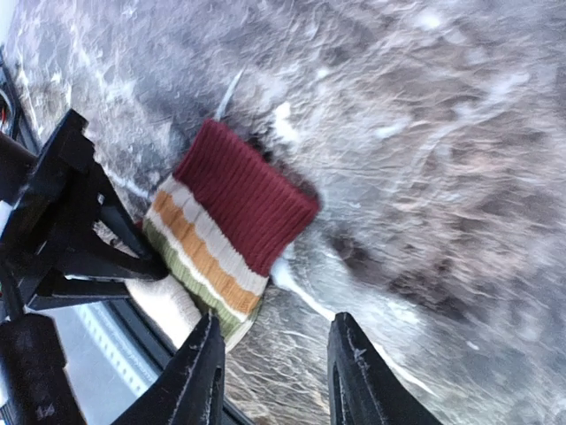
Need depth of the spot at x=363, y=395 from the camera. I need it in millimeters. 47 millimeters
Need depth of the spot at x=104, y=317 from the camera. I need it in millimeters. 245 millimeters
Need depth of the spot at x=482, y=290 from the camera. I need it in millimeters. 101 millimeters
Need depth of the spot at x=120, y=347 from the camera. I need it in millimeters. 242 millimeters
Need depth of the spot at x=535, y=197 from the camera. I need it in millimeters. 86 millimeters
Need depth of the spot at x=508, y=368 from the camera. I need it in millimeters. 97 millimeters
